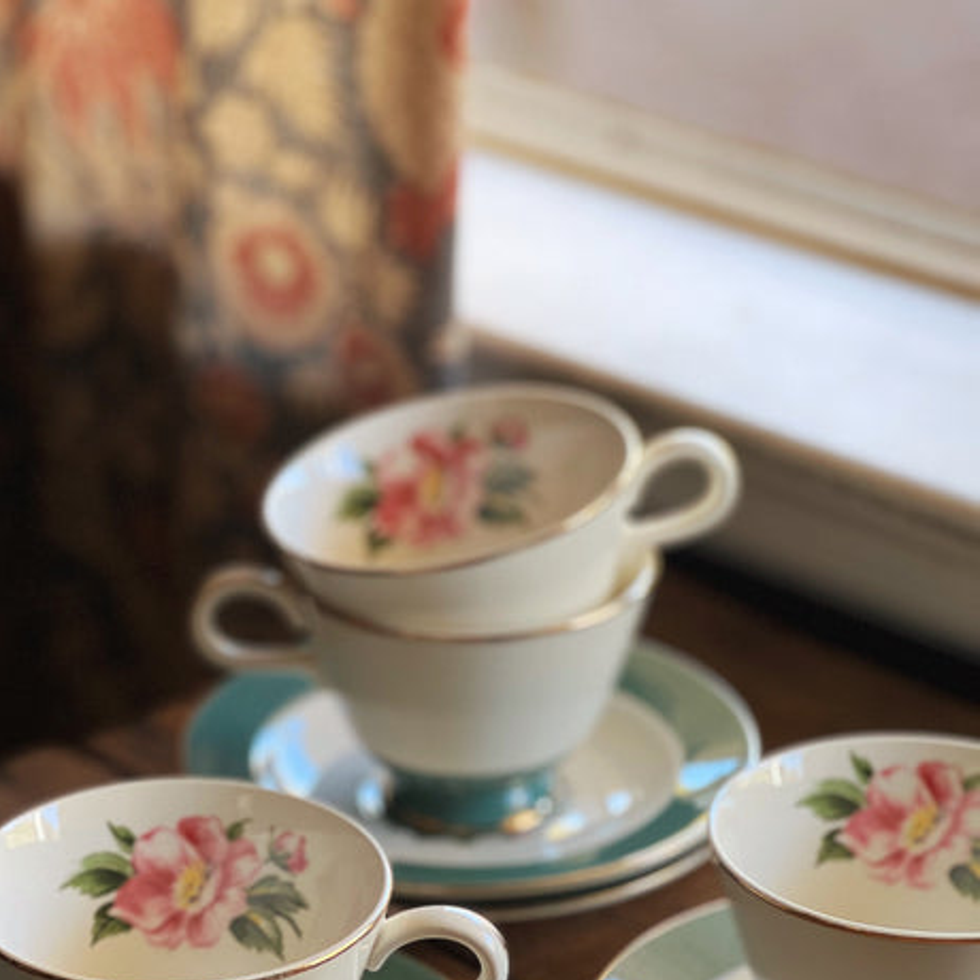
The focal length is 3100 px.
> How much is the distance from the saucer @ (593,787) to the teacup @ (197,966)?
About 6.7 inches.
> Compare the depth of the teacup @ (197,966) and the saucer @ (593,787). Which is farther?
The saucer is more distant.
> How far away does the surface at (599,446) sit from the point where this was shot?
I'd estimate 33.9 inches.
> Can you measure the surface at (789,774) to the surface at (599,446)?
About 6.0 inches apart.
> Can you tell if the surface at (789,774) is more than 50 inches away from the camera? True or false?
False
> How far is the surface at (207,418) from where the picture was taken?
44.7 inches, roughly.
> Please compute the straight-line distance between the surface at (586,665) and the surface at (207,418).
Roughly 14.2 inches.
